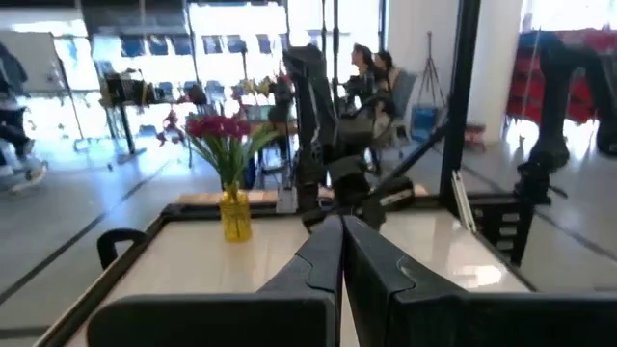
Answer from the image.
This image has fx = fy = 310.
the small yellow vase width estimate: 0.062 meters.
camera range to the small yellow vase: 0.674 meters.
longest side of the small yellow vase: 0.122 meters.
